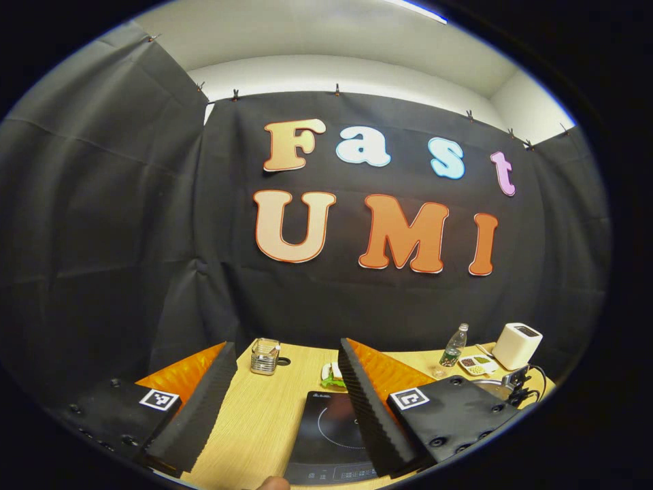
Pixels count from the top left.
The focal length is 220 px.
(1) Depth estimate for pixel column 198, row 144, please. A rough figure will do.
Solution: 70cm
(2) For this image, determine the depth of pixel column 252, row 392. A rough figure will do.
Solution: 40cm
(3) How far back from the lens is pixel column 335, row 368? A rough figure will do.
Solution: 54cm
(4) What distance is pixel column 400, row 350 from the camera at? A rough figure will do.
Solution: 78cm
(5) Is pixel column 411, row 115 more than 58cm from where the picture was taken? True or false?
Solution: true
